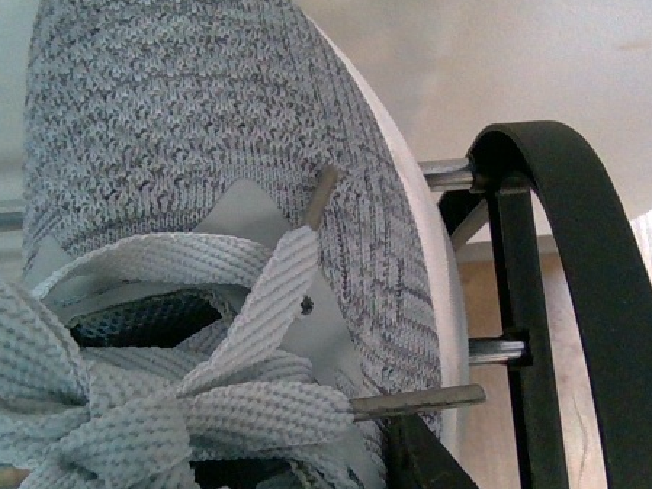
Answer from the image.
the point at (288, 309) camera depth: 8 centimetres
the point at (446, 161) camera depth: 18 centimetres
the point at (124, 231) camera depth: 10 centimetres
the point at (410, 482) camera depth: 7 centimetres
the point at (147, 253) camera depth: 8 centimetres
the point at (526, 13) camera depth: 22 centimetres
the point at (628, 456) depth value: 10 centimetres
